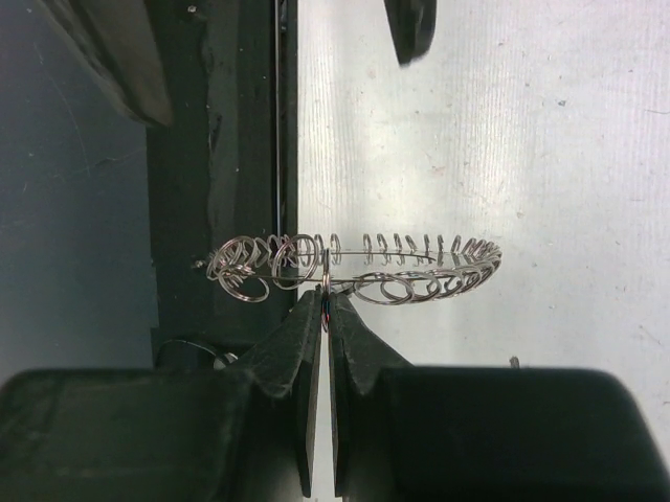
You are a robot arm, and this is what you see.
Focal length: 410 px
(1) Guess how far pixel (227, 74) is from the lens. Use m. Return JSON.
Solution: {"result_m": 0.386}
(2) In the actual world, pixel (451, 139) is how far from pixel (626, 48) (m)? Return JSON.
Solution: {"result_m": 0.144}
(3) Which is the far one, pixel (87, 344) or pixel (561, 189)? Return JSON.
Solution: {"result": "pixel (87, 344)"}
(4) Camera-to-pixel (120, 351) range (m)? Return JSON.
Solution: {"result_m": 0.445}
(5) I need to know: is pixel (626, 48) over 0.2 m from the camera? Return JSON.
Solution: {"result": true}
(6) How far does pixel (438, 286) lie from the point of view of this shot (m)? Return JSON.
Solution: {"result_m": 0.357}
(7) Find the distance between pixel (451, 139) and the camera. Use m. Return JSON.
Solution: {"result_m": 0.349}
